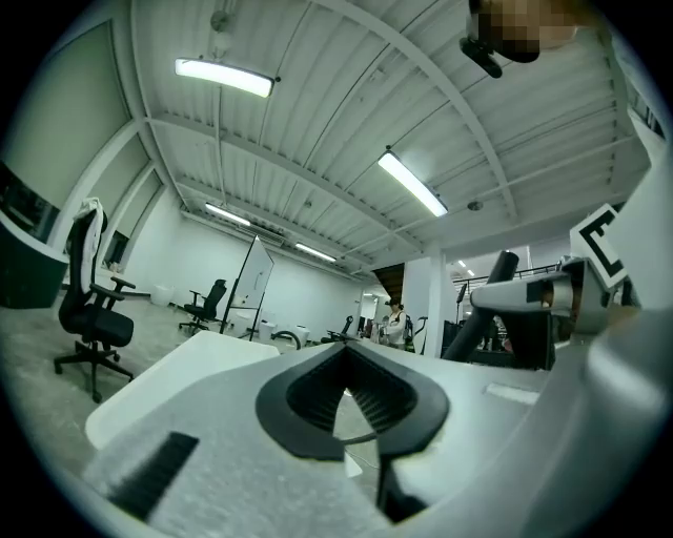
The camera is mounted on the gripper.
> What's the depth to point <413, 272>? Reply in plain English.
Looking through the camera, point <413, 272> is about 3.72 m away.
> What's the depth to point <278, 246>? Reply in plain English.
Looking through the camera, point <278, 246> is about 4.60 m away.
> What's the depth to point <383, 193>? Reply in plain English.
Looking through the camera, point <383, 193> is about 2.35 m away.
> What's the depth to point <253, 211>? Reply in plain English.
Looking through the camera, point <253, 211> is about 3.25 m away.
